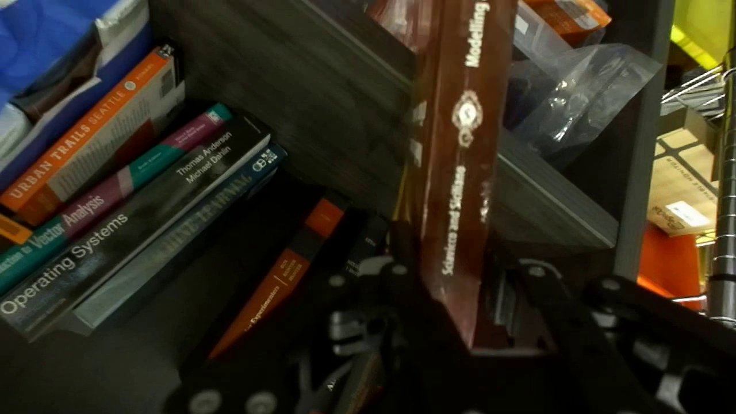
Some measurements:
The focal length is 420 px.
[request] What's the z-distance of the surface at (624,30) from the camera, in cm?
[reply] That's 47.7 cm.
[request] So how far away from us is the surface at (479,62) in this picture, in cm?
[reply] Somewhere near 14.8 cm.
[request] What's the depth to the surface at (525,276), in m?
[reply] Depth: 0.127 m.
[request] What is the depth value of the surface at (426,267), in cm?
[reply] Estimated at 15.9 cm.
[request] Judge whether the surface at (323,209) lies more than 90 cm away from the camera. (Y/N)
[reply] N
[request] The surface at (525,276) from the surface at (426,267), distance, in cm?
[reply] That's roughly 4.1 cm.
